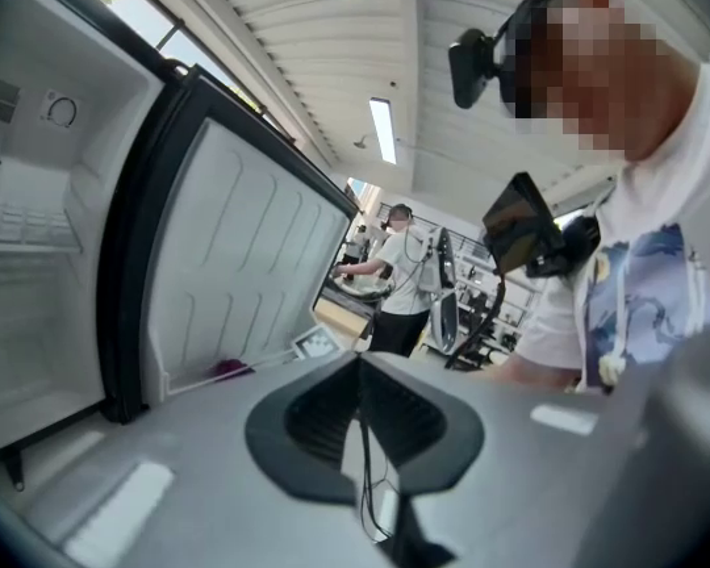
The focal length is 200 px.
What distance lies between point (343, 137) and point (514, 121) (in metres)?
2.476

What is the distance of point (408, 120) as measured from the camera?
1600 millimetres

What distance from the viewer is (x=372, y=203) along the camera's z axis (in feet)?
11.963

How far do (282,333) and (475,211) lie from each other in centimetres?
406.0

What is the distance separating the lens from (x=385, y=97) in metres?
1.553

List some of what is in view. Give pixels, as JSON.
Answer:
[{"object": "ribbed ceiling", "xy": [456, 7]}]

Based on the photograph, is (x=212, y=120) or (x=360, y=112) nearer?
(x=212, y=120)

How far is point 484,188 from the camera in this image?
8.019ft

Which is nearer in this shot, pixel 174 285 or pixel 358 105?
pixel 174 285

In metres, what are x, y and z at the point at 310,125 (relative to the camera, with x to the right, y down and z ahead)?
(-0.714, -2.517, 2.531)

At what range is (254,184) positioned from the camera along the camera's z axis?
0.643 feet

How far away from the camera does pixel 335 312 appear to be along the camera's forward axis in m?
1.142

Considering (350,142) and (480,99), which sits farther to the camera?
(350,142)

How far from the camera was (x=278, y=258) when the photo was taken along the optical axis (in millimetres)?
285

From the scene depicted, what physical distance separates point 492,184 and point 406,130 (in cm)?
143.7

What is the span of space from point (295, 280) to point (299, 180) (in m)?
0.169

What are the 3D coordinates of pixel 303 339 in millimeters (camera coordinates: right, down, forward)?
(-80, 88, 301)

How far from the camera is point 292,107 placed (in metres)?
2.032
